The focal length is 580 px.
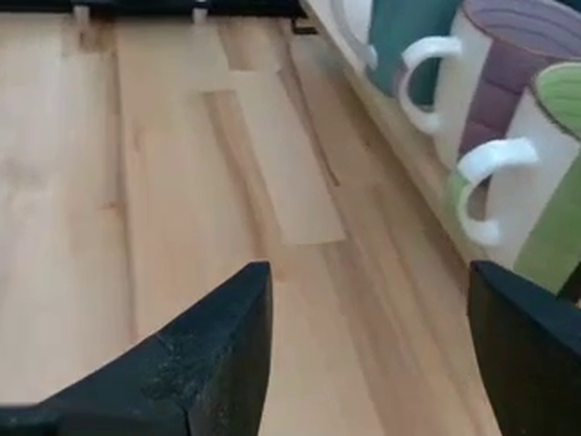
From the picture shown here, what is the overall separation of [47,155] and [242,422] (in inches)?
14.41

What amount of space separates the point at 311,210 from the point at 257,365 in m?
0.311

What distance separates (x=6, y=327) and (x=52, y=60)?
0.263 metres

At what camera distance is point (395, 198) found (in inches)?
16.48

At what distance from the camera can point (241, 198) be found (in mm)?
399

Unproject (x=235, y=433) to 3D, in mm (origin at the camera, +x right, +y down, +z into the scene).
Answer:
(-7, 29, 79)

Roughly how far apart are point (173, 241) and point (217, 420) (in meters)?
0.302

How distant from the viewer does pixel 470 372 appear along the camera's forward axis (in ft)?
1.068

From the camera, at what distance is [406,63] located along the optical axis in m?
0.321

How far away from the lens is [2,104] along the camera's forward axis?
43.6 centimetres

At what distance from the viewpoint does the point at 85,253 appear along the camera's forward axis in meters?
0.350

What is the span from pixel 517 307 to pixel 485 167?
7.06 inches

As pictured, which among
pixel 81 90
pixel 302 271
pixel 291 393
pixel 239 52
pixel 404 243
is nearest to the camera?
pixel 291 393

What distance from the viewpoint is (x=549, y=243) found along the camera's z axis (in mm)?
267

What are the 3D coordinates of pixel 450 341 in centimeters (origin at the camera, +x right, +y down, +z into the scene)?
(9.4, 7.2, 33.9)

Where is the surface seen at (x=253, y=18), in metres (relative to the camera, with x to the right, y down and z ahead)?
(-0.037, -0.204, 0.584)

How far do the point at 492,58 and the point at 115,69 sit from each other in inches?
12.56

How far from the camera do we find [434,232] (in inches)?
15.74

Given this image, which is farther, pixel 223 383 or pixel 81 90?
pixel 81 90

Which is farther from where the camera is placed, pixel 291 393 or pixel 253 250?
pixel 253 250

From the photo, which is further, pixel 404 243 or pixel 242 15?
pixel 242 15

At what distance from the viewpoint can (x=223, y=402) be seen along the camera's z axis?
2.83 inches

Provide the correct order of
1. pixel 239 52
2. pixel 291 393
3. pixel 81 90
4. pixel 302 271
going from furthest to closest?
1. pixel 239 52
2. pixel 81 90
3. pixel 302 271
4. pixel 291 393
